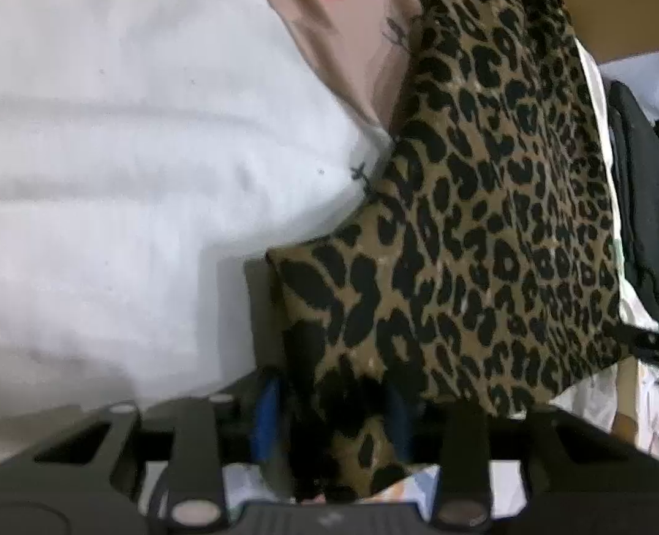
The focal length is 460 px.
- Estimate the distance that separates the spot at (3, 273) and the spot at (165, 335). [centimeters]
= 5.0
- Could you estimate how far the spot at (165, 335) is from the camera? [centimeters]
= 12.3
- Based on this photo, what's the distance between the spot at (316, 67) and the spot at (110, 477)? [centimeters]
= 16.7
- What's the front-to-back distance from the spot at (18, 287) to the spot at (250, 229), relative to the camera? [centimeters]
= 5.0
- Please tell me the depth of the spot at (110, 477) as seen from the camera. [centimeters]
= 6.3
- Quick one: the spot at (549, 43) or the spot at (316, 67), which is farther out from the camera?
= spot at (549, 43)
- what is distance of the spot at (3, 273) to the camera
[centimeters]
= 9.5
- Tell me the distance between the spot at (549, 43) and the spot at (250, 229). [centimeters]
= 31.3
